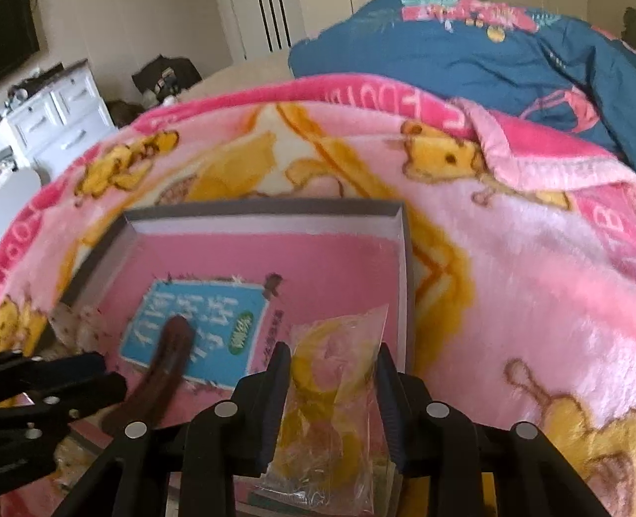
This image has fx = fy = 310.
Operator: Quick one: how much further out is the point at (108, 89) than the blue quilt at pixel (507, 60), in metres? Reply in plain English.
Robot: My estimate is 1.122 m.
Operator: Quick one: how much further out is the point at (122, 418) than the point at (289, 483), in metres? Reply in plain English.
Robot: My estimate is 0.055 m.
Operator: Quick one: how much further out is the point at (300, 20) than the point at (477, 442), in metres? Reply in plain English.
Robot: My estimate is 2.283 m.
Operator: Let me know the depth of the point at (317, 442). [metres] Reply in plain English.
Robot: It's about 0.104 m away.
